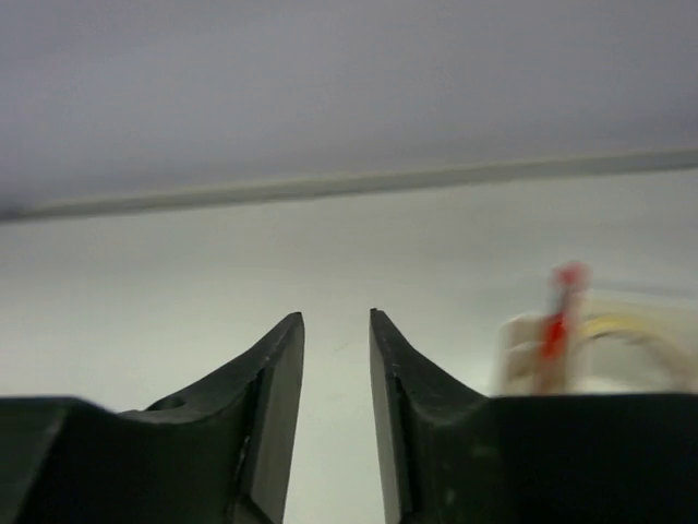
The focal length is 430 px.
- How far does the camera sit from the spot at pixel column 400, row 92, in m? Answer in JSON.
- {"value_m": 0.458}
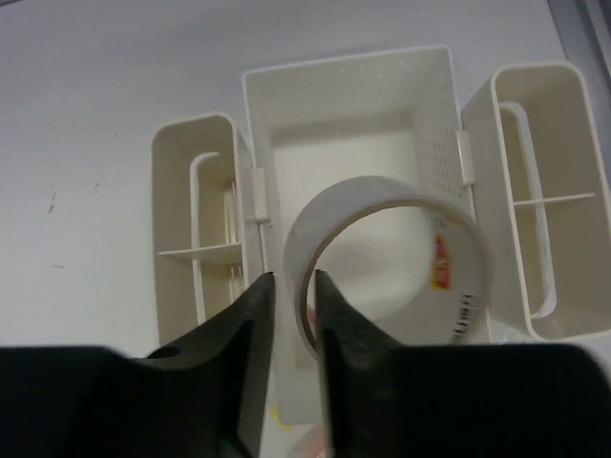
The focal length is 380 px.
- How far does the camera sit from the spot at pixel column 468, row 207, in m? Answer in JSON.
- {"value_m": 0.203}
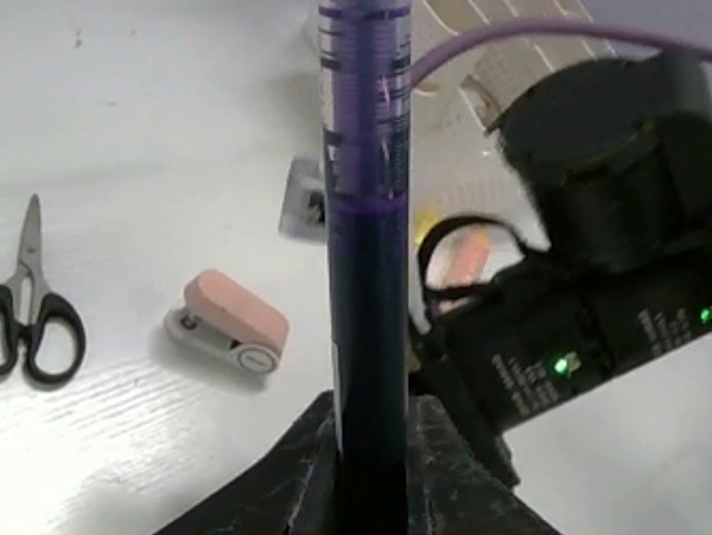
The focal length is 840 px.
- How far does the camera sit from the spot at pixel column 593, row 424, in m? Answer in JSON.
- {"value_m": 0.597}
